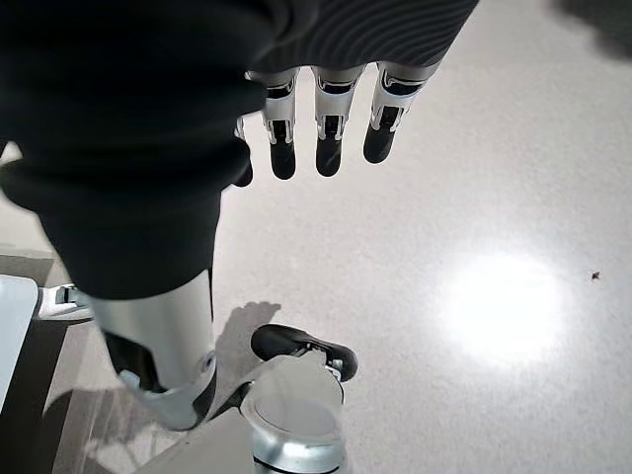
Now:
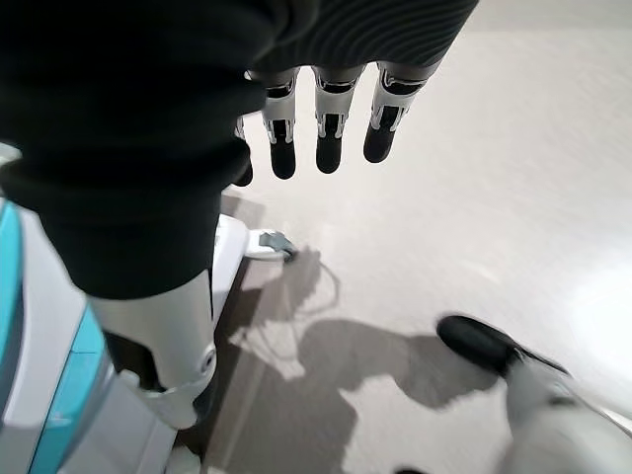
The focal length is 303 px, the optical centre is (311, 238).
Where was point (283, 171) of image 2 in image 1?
on the gripper
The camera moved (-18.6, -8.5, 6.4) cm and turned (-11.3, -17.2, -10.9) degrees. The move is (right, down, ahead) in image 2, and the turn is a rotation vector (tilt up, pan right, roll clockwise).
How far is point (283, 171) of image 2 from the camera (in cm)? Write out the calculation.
Same point in image 1: it moves with the camera, so can't triangulate
Estimated depth ≈ 15.9 cm
